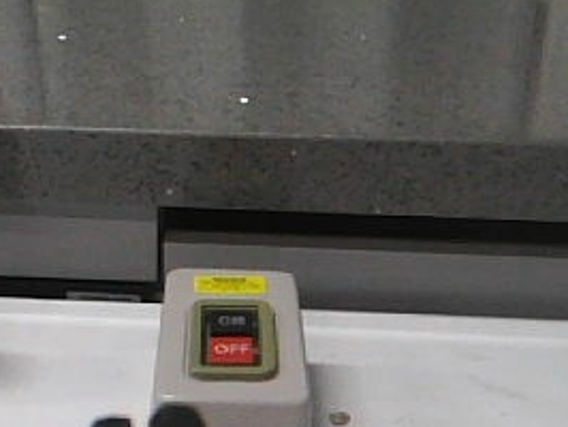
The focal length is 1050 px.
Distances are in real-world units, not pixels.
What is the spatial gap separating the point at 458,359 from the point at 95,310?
0.574ft

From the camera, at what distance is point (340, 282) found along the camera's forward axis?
536 millimetres

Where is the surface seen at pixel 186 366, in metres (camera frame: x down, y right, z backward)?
(0.057, -0.036, -0.391)

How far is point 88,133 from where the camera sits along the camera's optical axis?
48.5 cm

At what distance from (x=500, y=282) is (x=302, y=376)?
0.18 metres

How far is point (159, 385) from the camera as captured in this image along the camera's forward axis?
0.38 m

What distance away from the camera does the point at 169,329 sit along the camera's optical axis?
41.6cm

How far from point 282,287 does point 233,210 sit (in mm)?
71

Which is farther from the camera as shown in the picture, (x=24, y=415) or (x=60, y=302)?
(x=60, y=302)

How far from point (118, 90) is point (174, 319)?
0.548ft

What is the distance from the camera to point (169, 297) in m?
0.44

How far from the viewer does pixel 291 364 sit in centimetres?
39.7

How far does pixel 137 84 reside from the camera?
0.55 metres

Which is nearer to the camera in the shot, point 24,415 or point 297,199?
point 24,415

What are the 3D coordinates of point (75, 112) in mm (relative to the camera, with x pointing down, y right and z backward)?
(-50, -102, -508)

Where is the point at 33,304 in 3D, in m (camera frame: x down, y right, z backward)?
(0.046, -0.127, -0.522)

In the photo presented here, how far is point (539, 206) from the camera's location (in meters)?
0.51

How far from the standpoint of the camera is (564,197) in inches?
19.82

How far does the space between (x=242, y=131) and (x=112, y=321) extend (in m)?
0.11

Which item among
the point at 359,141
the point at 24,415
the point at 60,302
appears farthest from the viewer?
the point at 60,302

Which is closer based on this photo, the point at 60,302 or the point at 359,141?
the point at 359,141

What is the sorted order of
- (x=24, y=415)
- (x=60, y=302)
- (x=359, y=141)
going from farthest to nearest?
(x=60, y=302), (x=359, y=141), (x=24, y=415)

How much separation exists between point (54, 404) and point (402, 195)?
18.6cm
